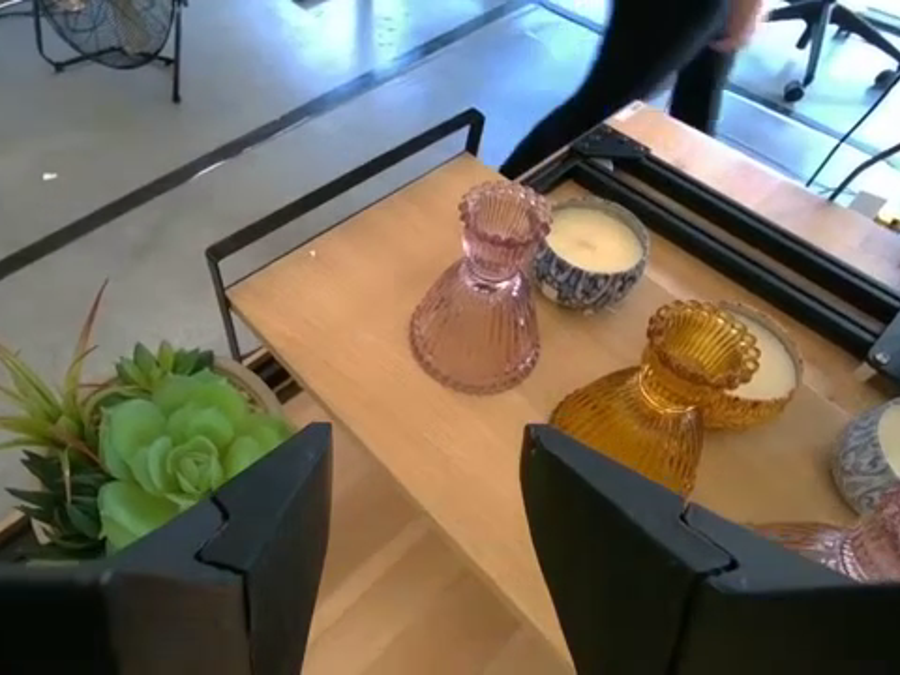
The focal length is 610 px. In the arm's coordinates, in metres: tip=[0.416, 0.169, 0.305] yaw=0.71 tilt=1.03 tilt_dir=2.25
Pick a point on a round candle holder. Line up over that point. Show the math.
Round candle holder: at (582, 289)
Spot straight below the gripper: (373, 653)
Error right in the image ≈ 0.110 m
Error up in the image ≈ 0.171 m
Image right, in the arm's axes = (cos(yaw), sin(yaw)) = (cos(0.71), sin(0.71)) = (0.758, 0.652)
Image up, in the arm's axes = (-sin(yaw), cos(yaw)) = (-0.652, 0.758)
Move = error right · image right + error up · image up = 0.110 · (0.758, 0.652) + 0.171 · (-0.652, 0.758) = (-0.028, 0.201) m
Goal = tip + move = (0.416, 0.169) + (-0.028, 0.201) = (0.388, 0.370) m
Length of the move = √((-0.028)² + 0.201²) = 0.203 m
Lined up before the move (within 0.02 m)? 0.203 ≥ 0.02, so no
